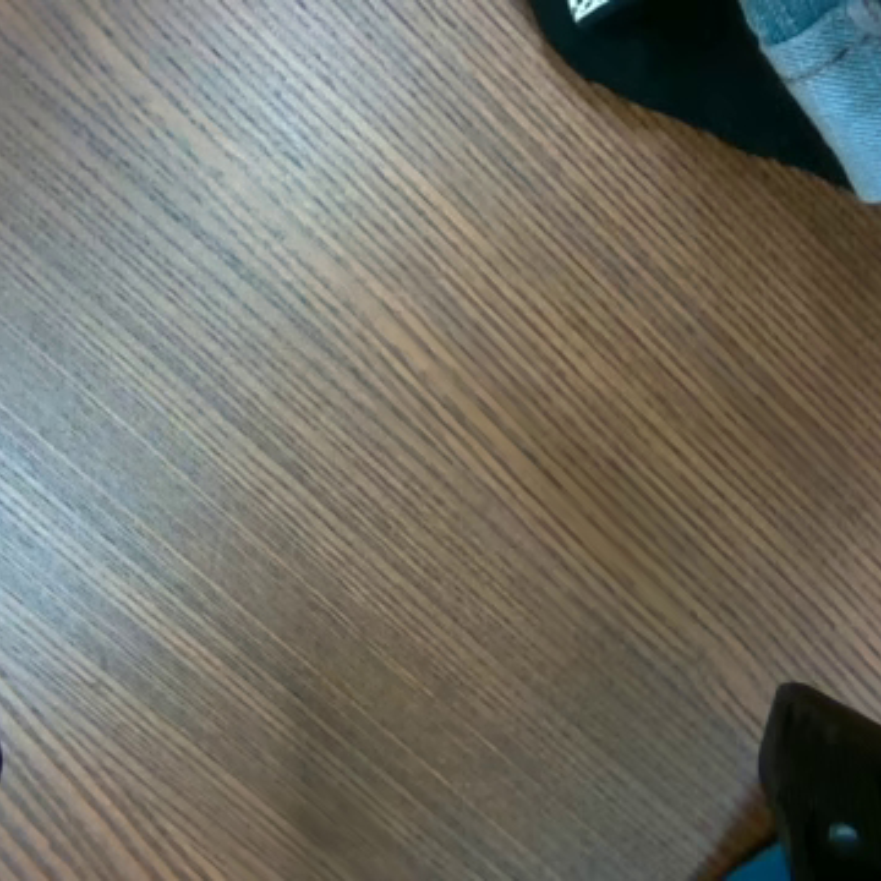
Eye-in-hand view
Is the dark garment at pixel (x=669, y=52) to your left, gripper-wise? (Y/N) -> N
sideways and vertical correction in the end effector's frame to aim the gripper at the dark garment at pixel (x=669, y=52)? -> 5.6 cm to the right, 7.3 cm up
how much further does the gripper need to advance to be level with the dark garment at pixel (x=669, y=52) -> approximately 10.0 cm
